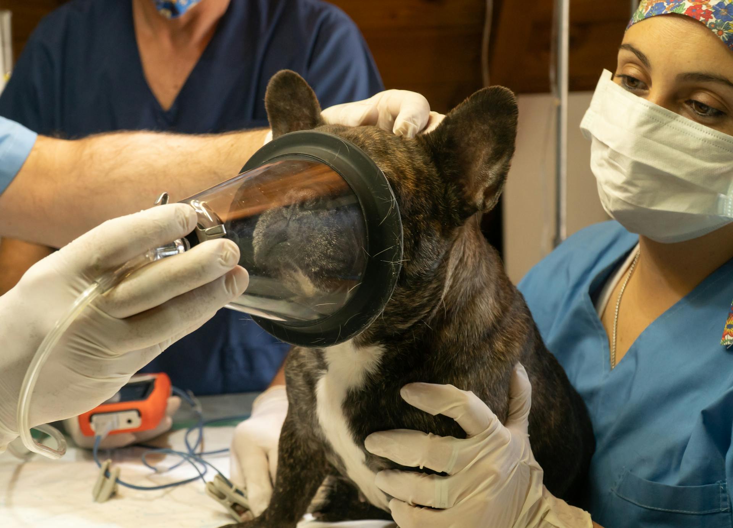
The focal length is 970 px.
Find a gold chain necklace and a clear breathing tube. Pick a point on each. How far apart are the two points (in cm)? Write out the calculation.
Gold chain necklace: at (616, 312), depth ≈ 77.5 cm
Clear breathing tube: at (55, 337), depth ≈ 47.4 cm
Gap across the image ≈ 35.1 cm
Depth gap = 77.5 − 47.4 = 30.1 cm
Total distance = √(gap across the image² + depth gap²) = √(35.1² + 30.1²) = 46.2 cm
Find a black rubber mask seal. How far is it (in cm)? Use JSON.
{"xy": [374, 242], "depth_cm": 51.6}
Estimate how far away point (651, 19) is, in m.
0.69
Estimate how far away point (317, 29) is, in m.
0.99
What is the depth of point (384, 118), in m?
0.66
